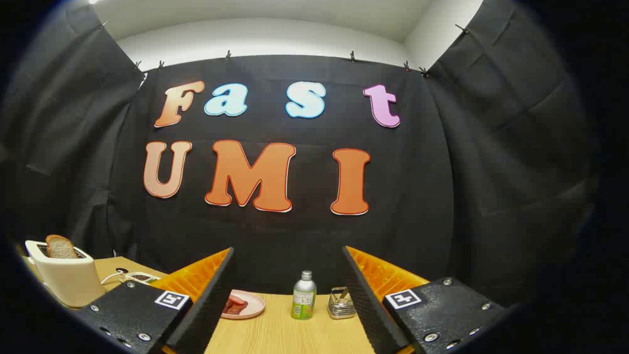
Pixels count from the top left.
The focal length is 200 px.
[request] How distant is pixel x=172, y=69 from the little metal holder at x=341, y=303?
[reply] Approximately 172.5 centimeters
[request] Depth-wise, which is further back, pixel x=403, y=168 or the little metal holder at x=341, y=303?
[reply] Pixel x=403, y=168
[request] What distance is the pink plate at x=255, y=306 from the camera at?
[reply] Approximately 49.2 centimeters
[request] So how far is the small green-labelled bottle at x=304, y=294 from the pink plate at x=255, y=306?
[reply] Approximately 20.0 centimeters
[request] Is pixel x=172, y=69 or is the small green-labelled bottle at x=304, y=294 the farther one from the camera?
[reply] Pixel x=172, y=69
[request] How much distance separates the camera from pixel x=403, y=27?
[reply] Approximately 142.0 centimeters
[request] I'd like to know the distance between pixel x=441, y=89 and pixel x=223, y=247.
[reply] Approximately 137.0 centimeters
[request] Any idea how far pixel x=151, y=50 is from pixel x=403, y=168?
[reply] Approximately 234.0 centimeters
